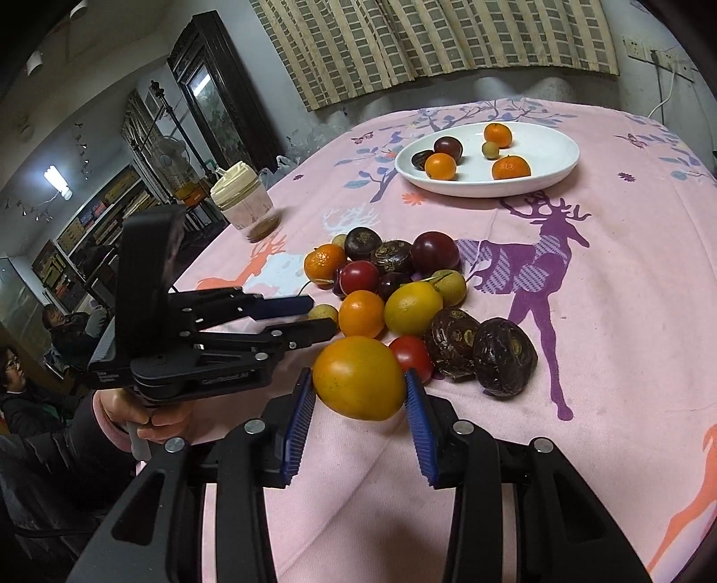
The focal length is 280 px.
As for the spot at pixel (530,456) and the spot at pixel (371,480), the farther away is the spot at pixel (371,480).
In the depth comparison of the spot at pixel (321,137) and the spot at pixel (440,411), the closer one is the spot at pixel (440,411).
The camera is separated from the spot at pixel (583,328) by 134 millimetres.
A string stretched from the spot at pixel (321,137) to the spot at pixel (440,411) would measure 1388 millimetres.
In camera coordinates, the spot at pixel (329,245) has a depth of 258 millimetres.
